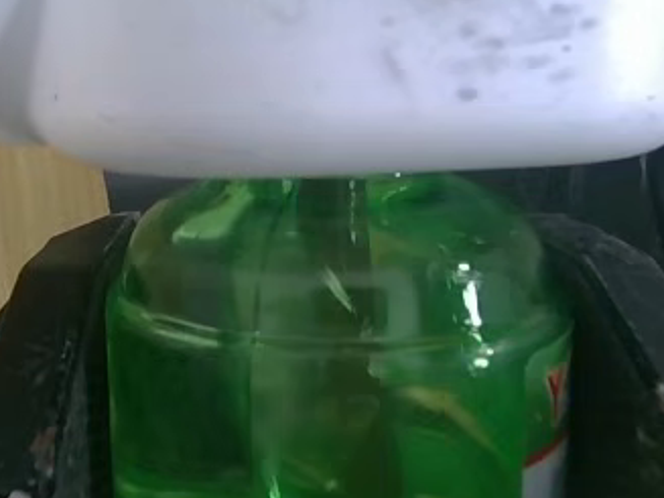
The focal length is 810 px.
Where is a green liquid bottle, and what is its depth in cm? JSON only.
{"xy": [336, 411], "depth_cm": 6.2}
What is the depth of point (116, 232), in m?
0.083
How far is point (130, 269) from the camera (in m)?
0.073
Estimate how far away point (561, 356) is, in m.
0.068
